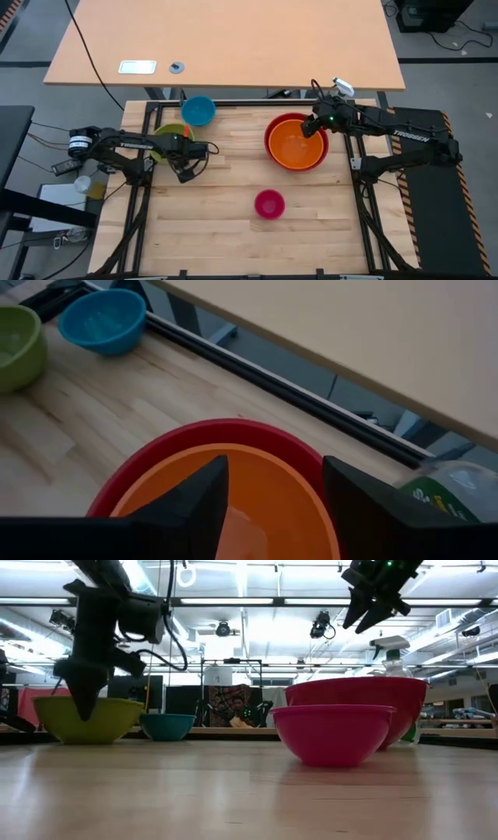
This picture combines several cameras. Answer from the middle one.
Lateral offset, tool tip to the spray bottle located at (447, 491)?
right by 16.5 cm
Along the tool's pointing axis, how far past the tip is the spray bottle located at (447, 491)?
9.4 cm
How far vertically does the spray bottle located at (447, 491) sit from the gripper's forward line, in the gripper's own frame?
down by 8.3 cm
